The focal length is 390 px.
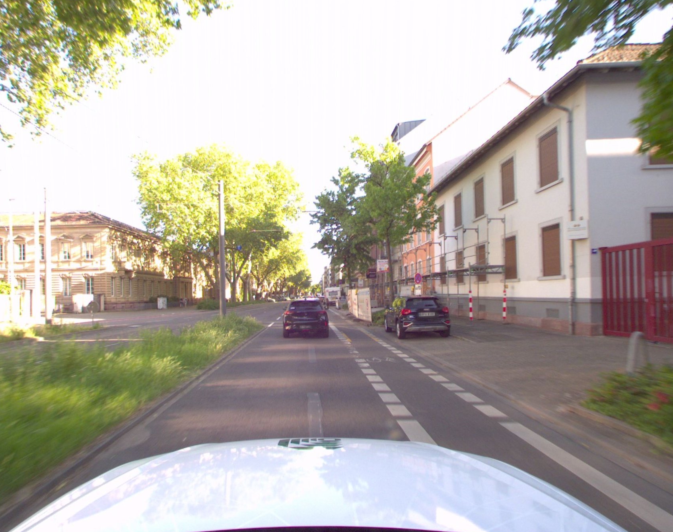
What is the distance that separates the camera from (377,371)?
25.7 ft

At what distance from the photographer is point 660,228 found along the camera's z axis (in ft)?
41.6

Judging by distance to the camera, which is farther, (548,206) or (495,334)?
(548,206)

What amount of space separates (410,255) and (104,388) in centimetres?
3047

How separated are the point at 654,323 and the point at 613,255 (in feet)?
8.14

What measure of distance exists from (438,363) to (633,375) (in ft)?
14.0

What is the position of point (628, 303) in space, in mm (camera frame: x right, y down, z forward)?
(8191, 1095, 11640)

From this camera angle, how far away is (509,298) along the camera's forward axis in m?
17.2

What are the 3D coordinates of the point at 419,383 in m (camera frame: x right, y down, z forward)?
(1.40, 2.02, 6.70)

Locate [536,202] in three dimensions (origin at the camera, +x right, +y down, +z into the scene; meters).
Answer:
(7.40, -2.31, 15.34)

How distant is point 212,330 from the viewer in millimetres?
11048

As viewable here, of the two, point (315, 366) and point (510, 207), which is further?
point (510, 207)

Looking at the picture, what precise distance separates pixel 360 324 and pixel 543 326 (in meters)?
8.38

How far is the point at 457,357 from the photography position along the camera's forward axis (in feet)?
31.3

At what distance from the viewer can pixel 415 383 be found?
6667 millimetres

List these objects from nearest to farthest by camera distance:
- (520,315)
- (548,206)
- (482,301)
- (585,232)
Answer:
(585,232), (548,206), (520,315), (482,301)

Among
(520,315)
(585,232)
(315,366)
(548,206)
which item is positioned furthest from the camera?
(520,315)

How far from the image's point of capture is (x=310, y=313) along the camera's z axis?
1335cm

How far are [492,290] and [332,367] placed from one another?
1304 centimetres

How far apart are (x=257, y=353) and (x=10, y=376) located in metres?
5.78

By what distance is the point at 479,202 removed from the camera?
20.3m

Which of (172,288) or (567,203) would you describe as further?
(172,288)

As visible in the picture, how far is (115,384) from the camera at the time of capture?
5.45 metres
